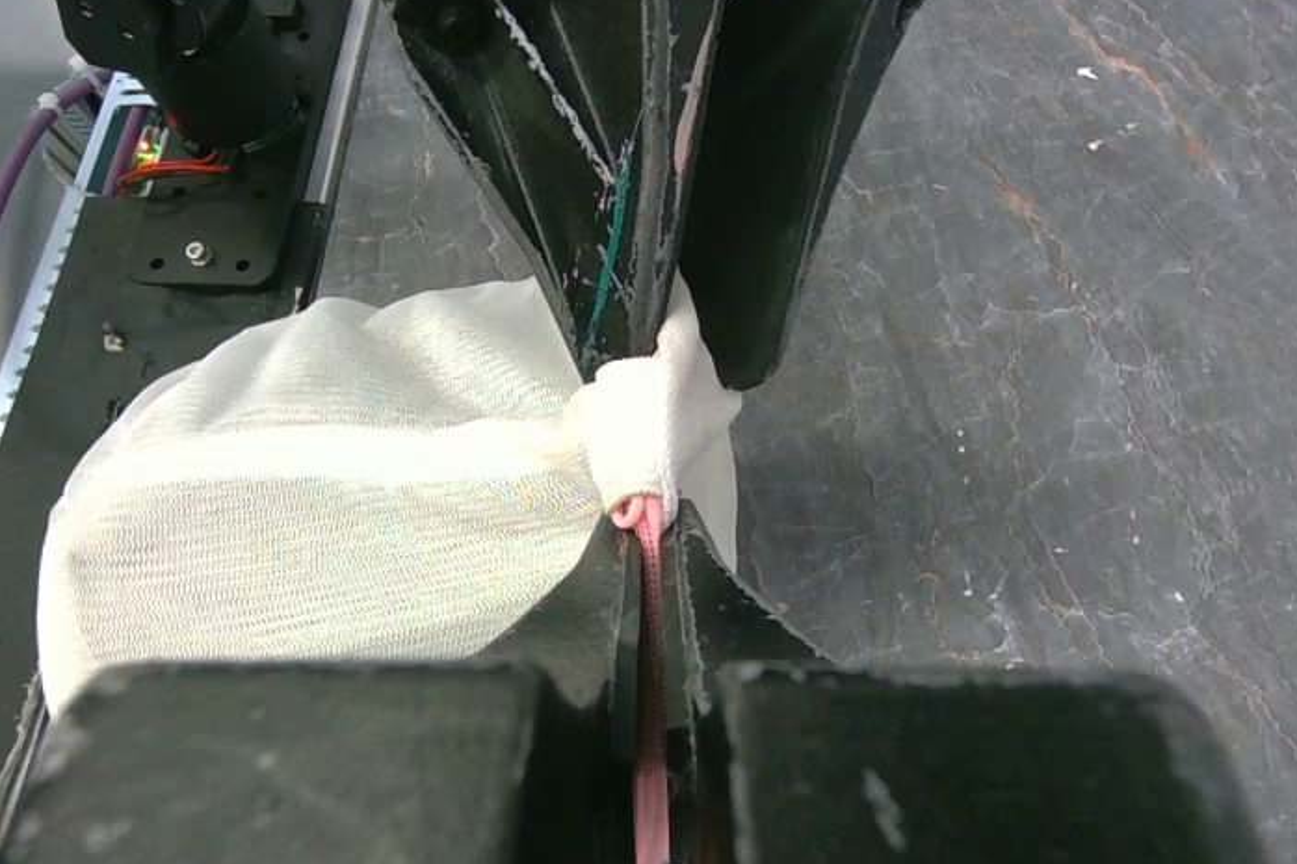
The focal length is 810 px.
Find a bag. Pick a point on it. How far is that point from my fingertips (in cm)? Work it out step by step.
Where the fingertips would meet: at (654, 515), depth: about 15.0 cm
Bag: at (335, 500), depth: about 16.6 cm
Ahead = object depth - fingertip depth = 16.6 - 15.0 = 1.6 cm
Right of the fingertips: about -6.6 cm
Down from the fingertips: about -0.1 cm
Total distance = sqrt(ahead^2 + right^2 + down^2) = sqrt(1.6^2 + (-6.6)^2 + (-0.1)^2) = 6.8 cm
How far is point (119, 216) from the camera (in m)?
0.38
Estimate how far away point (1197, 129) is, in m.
0.40
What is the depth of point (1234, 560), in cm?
32.4
